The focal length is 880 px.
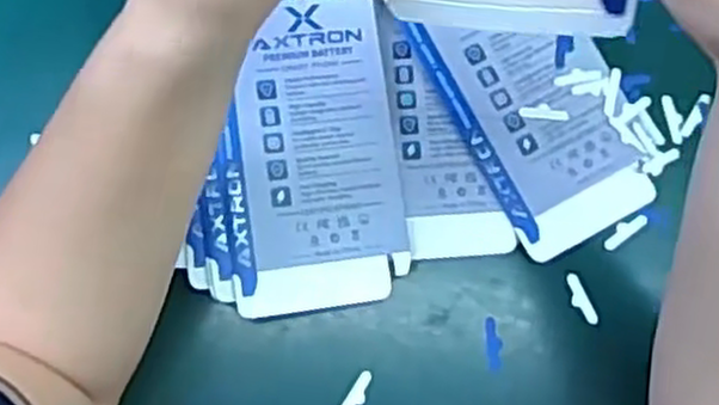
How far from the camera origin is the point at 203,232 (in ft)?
1.407

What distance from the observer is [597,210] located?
0.464 meters

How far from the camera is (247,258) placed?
16.83 inches

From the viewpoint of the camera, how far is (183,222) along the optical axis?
1.165 feet

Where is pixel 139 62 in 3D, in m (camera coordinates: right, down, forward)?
(-0.068, -0.043, 0.268)

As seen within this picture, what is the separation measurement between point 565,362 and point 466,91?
14.6cm

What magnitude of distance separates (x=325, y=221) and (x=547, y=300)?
0.122 m

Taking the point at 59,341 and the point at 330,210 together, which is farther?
the point at 330,210

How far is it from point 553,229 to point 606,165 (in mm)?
45

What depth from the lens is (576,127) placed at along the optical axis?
1.530 feet

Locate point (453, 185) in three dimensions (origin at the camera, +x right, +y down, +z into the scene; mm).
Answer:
(48, -9, 459)

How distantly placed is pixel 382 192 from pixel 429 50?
0.264 feet

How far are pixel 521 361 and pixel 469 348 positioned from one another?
0.086 ft

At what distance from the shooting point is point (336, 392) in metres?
0.449

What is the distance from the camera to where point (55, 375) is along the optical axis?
359mm

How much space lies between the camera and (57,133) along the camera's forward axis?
0.310m

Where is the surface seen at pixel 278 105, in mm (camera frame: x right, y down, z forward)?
(-40, -48, 437)

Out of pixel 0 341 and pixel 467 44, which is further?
pixel 467 44

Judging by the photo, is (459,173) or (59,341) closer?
(59,341)

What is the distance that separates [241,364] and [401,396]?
8.2cm

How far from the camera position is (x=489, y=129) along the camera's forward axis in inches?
18.13
